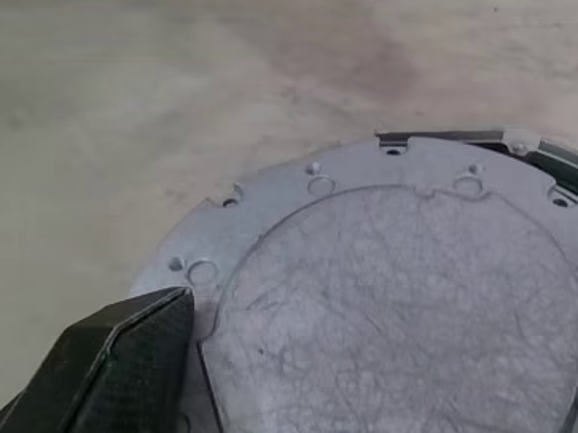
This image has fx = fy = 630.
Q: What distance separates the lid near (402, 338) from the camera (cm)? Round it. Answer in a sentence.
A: In this image, the depth of the lid near (402, 338) is roughly 9 centimeters.
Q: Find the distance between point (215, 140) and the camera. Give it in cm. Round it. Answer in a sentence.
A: The distance between the lens and point (215, 140) is 17 centimeters.
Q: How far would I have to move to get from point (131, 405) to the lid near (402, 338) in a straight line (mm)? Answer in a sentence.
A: The actual distance between point (131, 405) and the lid near (402, 338) is close to 41 millimeters.
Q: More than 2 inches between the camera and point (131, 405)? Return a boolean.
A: true
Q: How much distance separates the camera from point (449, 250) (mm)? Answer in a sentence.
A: From the viewpoint of this photo, point (449, 250) is 101 millimeters away.
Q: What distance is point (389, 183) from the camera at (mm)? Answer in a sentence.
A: The range from the camera to point (389, 183) is 108 millimeters.
